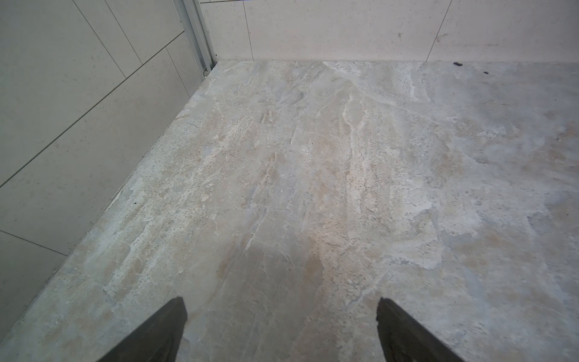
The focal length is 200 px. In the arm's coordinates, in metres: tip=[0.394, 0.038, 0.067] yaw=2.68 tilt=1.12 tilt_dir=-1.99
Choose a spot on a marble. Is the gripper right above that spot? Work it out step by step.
Marble: pixel (330, 185)
Going straight down, the gripper lands at: (290, 320)
Offset right in the picture ≈ 0.043 m
Offset up in the picture ≈ 0.103 m
Picture right, in the arm's axes = (cos(yaw), sin(yaw)) = (cos(2.68), sin(2.68)) = (-0.895, 0.445)
Picture up, in the arm's axes = (-sin(yaw), cos(yaw)) = (-0.445, -0.895)
Move = offset right × picture right + offset up × picture up = 0.043 × (-0.895, 0.445) + 0.103 × (-0.445, -0.895) = (-0.084, -0.073) m
Goal = tip + move = (0.394, 0.038) + (-0.084, -0.073) = (0.310, -0.035) m
Length of the move = √((-0.084)² + (-0.073)²) = 0.111 m
Lined up (within 0.02 m)? 0.111 ≥ 0.02, so no
